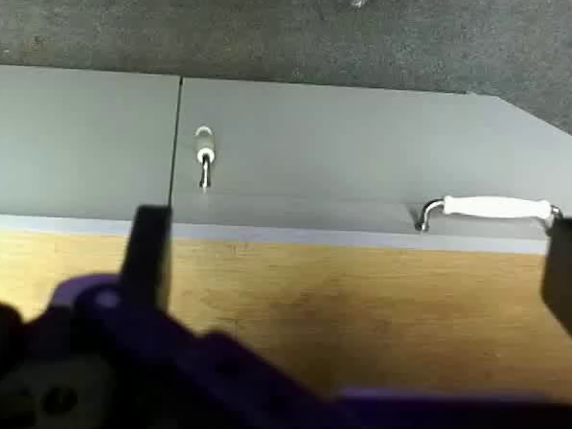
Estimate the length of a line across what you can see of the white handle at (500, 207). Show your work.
Physical size ≈ 10.6 cm
Opposite edges: (443, 203), (553, 211)
Size in pixels = √((553 − 443)² + (211 − 203)²) = 110 px
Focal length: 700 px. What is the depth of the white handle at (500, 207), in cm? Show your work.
Depth = focal length × physical size ÷ size in pixels = 700 × 10.6 ÷ 110 = 67.5 cm
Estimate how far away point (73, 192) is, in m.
0.721
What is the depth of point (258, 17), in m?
1.484
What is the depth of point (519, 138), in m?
1.117
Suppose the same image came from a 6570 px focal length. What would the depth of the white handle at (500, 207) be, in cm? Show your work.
Depth = focal length × physical size ÷ size in pixels = 6570 × 10.6 ÷ 110 = 633.1 cm
